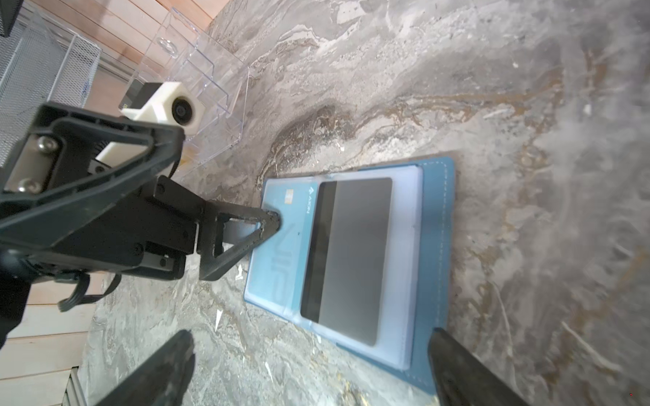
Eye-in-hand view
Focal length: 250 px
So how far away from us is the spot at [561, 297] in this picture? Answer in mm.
101 mm.
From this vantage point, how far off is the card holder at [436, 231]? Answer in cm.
12.3 cm.
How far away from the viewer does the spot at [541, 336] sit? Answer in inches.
4.0 in.
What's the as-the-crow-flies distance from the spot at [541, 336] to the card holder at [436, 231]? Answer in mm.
51 mm.
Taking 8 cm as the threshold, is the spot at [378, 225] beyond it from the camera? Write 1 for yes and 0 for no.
1
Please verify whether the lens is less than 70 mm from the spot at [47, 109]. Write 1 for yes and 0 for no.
0
